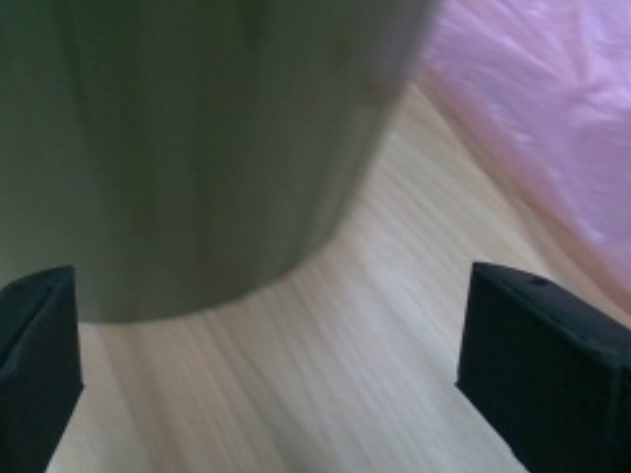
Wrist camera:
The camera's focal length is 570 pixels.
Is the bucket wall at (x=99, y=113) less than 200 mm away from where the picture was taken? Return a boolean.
true
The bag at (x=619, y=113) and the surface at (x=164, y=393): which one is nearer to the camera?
surface at (x=164, y=393)
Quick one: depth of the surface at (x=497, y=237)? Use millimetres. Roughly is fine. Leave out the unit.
183
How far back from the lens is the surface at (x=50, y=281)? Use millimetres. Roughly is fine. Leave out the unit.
79
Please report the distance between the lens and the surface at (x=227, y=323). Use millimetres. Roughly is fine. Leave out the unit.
149
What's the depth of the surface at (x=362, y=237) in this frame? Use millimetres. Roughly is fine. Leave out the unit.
175
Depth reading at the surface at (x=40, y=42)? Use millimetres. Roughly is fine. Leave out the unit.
78
